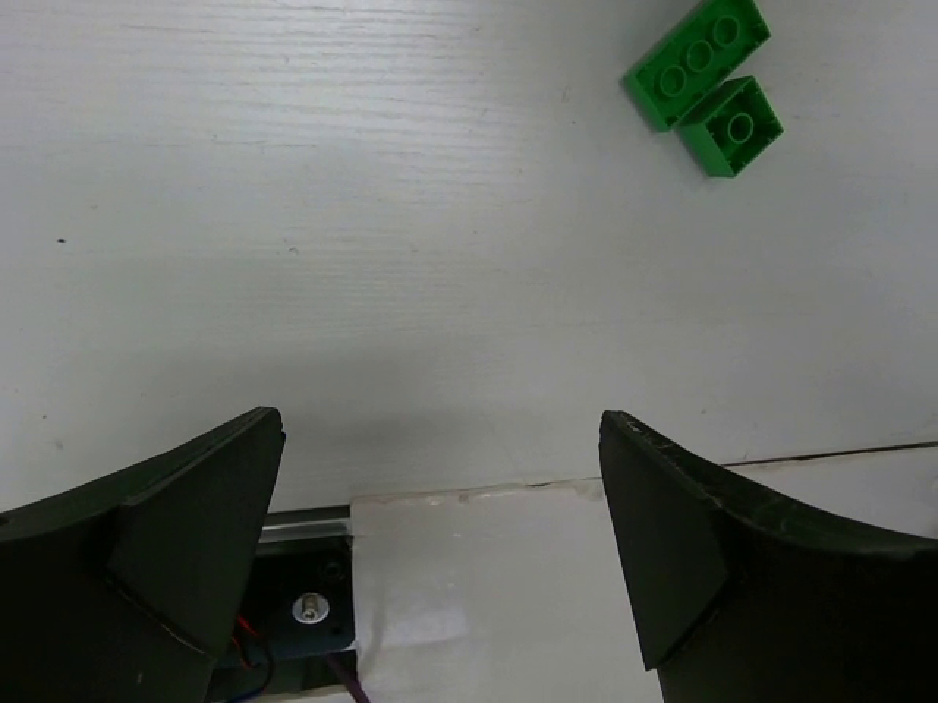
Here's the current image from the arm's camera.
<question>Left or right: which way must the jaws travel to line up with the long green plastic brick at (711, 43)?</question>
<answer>Right</answer>
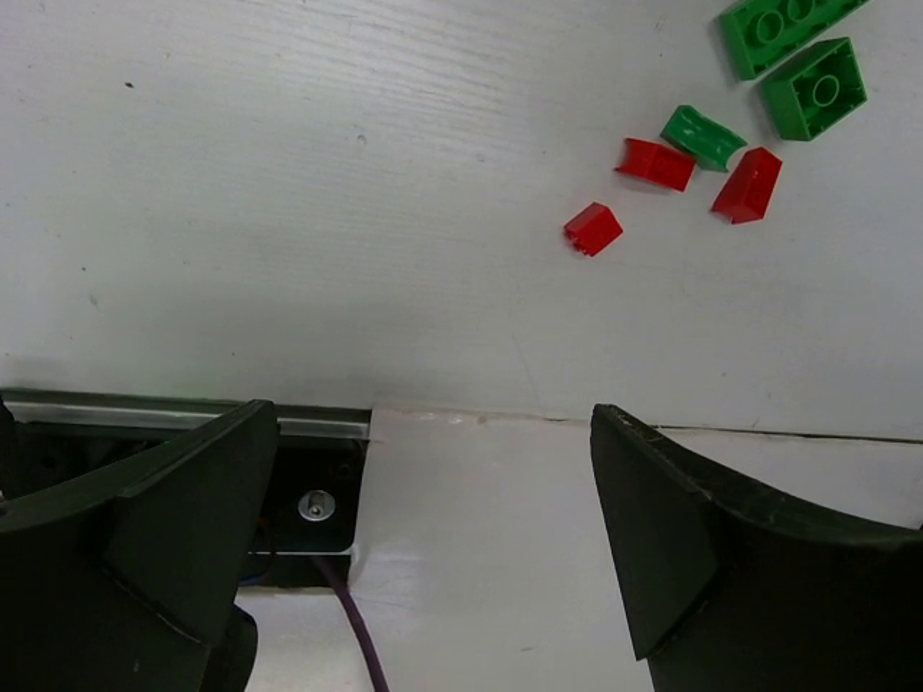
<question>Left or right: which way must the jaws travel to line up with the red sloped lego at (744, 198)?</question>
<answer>Right</answer>
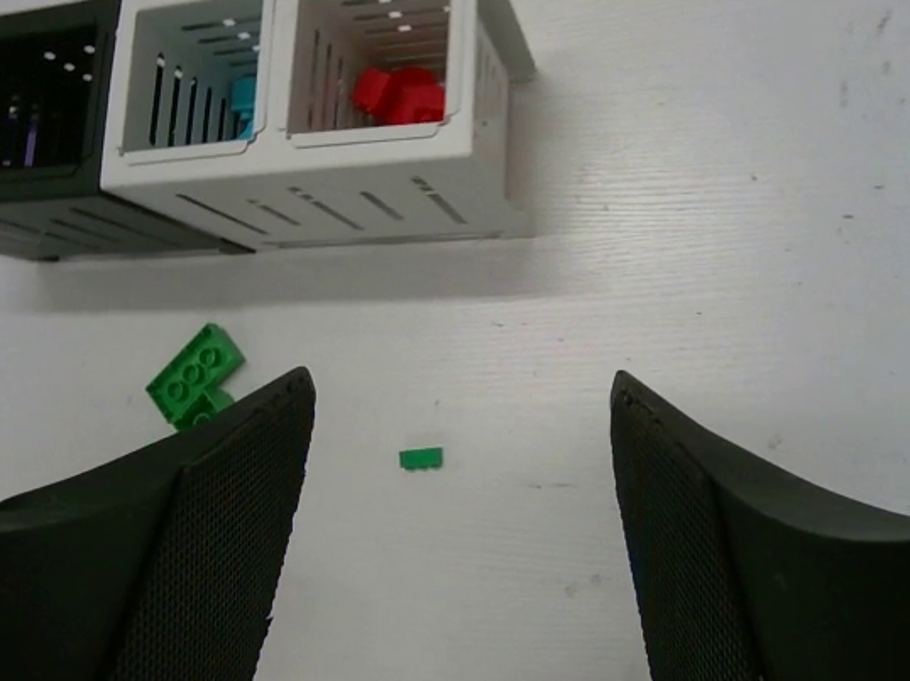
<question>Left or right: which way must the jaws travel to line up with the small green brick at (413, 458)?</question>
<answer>Left</answer>
